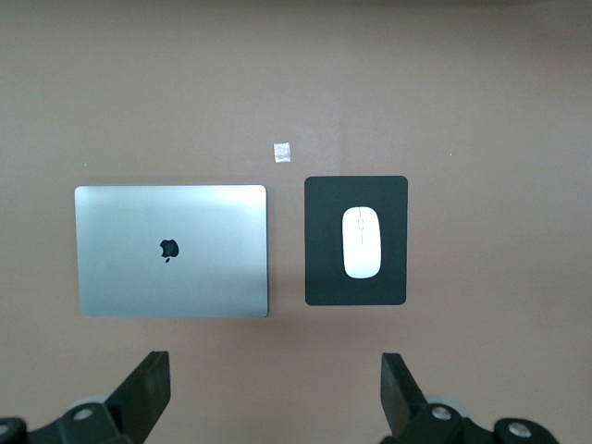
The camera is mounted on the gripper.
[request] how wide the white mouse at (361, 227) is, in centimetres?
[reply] 5.9 cm
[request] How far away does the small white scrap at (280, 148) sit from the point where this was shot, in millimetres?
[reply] 561 mm, roughly.
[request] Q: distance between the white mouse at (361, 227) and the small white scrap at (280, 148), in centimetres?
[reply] I get 17.7 cm.
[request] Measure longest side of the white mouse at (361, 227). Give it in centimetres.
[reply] That's around 11.2 cm.
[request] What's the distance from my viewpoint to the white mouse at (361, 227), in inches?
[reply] Roughly 22.4 in from the viewpoint.
